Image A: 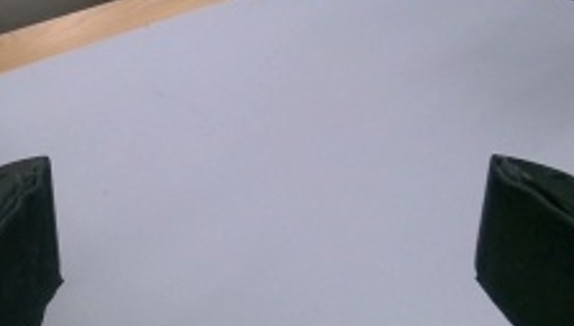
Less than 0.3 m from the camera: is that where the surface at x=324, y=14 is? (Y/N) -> N.
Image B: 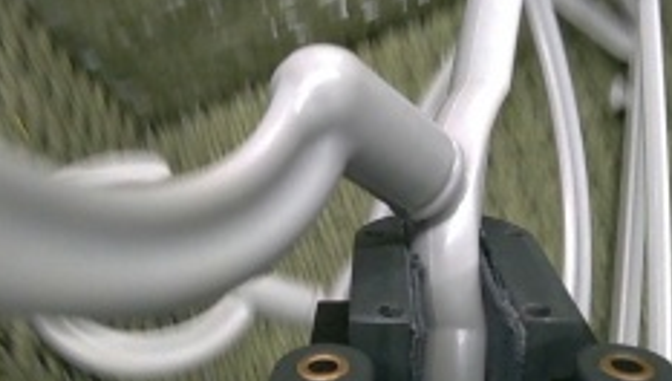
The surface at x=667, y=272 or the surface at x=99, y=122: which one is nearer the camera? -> surface at x=667, y=272
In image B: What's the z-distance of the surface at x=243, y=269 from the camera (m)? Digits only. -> 0.066
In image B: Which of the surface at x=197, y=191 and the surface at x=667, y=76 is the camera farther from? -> surface at x=667, y=76
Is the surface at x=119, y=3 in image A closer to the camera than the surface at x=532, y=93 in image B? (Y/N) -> N.
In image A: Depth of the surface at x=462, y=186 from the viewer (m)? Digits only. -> 0.370
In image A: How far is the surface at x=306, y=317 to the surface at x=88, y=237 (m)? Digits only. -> 0.125
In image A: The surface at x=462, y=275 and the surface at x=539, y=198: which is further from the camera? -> surface at x=462, y=275
